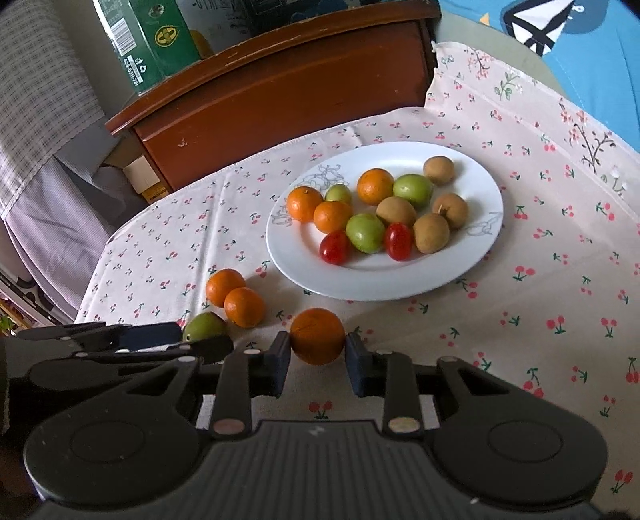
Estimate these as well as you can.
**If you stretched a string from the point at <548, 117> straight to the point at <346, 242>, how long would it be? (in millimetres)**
214

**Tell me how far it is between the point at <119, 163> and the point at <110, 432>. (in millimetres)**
693

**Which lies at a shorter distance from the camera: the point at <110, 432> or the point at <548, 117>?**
point at <110, 432>

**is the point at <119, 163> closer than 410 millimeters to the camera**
no

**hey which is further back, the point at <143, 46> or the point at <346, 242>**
point at <143, 46>

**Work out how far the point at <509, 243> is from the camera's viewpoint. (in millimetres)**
191

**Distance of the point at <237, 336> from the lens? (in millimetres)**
219

